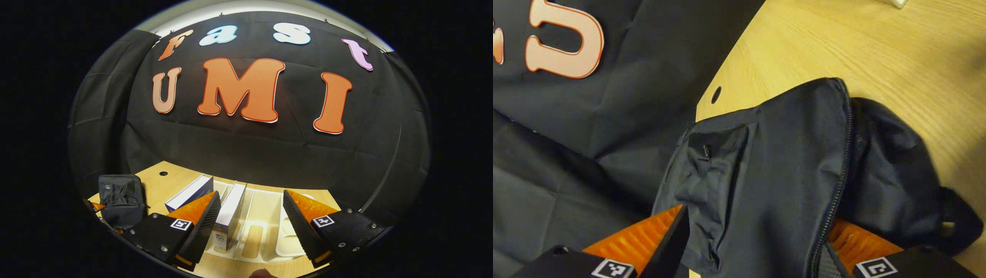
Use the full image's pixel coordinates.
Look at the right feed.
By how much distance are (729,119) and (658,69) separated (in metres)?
0.473

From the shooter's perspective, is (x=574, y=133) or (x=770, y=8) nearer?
(x=770, y=8)

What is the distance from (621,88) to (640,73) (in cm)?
10.3

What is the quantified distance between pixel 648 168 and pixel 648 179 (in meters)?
0.064

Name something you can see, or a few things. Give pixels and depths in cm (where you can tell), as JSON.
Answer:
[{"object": "counter", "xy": [926, 71], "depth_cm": 13.2}, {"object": "schoolbag", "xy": [781, 202]}]

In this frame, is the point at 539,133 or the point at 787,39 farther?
the point at 539,133

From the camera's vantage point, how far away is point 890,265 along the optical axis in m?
0.062

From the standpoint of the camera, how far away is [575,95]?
710 mm

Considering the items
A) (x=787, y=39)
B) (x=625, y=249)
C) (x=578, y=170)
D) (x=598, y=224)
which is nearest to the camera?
(x=625, y=249)

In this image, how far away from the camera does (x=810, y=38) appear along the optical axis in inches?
11.94

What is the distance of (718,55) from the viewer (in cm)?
70.1

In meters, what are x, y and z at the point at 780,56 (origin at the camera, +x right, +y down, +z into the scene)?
(0.071, -0.163, 0.375)

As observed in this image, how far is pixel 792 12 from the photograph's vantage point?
0.385 meters

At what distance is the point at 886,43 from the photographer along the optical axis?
0.583 feet

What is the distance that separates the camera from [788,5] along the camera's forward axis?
1.358ft

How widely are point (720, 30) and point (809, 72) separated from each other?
474 millimetres

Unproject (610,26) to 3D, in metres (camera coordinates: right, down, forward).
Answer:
(-0.399, -0.381, 0.547)

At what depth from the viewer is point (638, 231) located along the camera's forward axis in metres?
0.104
